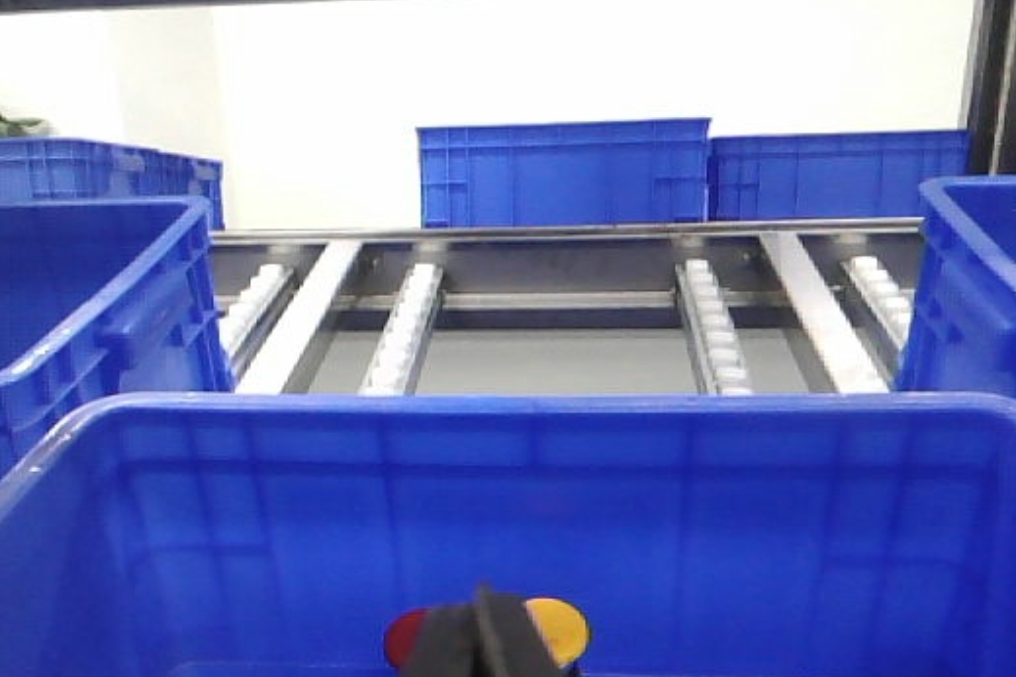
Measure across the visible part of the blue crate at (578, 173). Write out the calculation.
True size ≈ 43.1 cm
Opposite edges: (420, 179), (706, 169)
Size in the image = √((706 - 420)² + (179 - 169)²) = 286 px
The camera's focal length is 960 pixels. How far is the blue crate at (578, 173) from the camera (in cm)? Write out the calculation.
Depth = focal length × true size / size in the image = 960 × 43.1 / 286 = 144.7 cm
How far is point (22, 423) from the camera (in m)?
0.500
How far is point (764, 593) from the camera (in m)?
0.467
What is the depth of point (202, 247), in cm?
73.5
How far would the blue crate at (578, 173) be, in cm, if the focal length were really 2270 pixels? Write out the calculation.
Depth = focal length × true size / size in the image = 2270 × 43.1 / 286 = 342.1 cm
